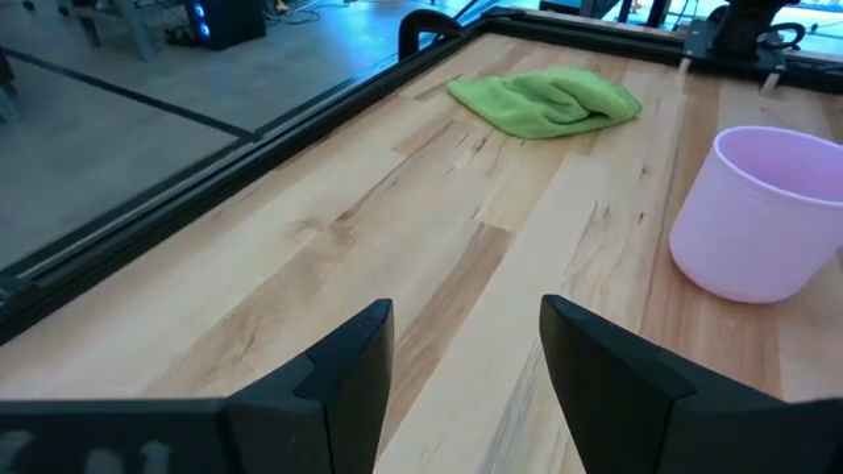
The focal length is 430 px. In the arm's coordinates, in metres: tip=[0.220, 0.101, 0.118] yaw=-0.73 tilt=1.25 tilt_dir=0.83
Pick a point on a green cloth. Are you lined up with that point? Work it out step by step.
Green cloth: at (560, 100)
Where the gripper would land, going straight down: below the picture
Offset right in the picture ≈ 0.127 m
Offset up in the picture ≈ 0.350 m
Picture right, in the arm's axes = (cos(yaw), sin(yaw)) = (cos(-0.73), sin(-0.73)) = (0.745, -0.667)
Picture up, in the arm's axes = (-sin(yaw), cos(yaw)) = (0.667, 0.745)
Move = offset right · picture right + offset up · picture up = 0.127 · (0.745, -0.667) + 0.350 · (0.667, 0.745) = (0.328, 0.176) m
New position = tip + move = (0.220, 0.101) + (0.328, 0.176) = (0.548, 0.277) m
Length of the move = √(0.328² + 0.176²) = 0.372 m
Lined up (within 0.02 m)? 0.372 ≥ 0.02, so no
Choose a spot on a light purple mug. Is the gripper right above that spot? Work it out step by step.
Light purple mug: at (756, 232)
Where the gripper would land, going straight down: below the picture
Offset right in the picture ≈ 0.182 m
Offset up in the picture ≈ 0.120 m
Picture right, in the arm's axes = (cos(yaw), sin(yaw)) = (cos(-0.73), sin(-0.73)) = (0.745, -0.667)
Picture up, in the arm's axes = (-sin(yaw), cos(yaw)) = (0.667, 0.745)
Move = offset right · picture right + offset up · picture up = 0.182 · (0.745, -0.667) + 0.120 · (0.667, 0.745) = (0.216, -0.032) m
New position = tip + move = (0.220, 0.101) + (0.216, -0.032) = (0.436, 0.069) m
Length of the move = √(0.216² + (-0.032)²) = 0.218 m
Lined up (within 0.02 m)? 0.218 ≥ 0.02, so no
